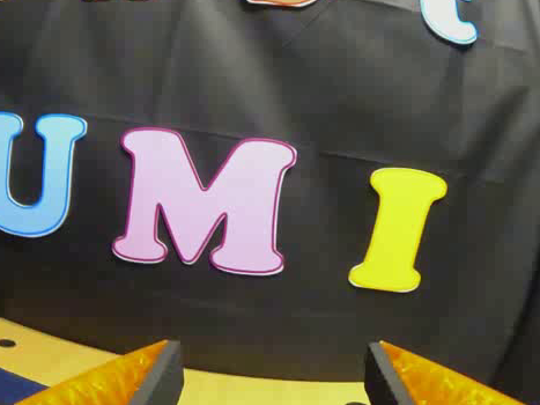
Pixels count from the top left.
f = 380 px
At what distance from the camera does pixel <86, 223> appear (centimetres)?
About 74.3 cm.
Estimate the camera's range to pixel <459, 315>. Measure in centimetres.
Roughly 77.3 cm.
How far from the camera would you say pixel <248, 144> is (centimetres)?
Depth: 73.5 cm.
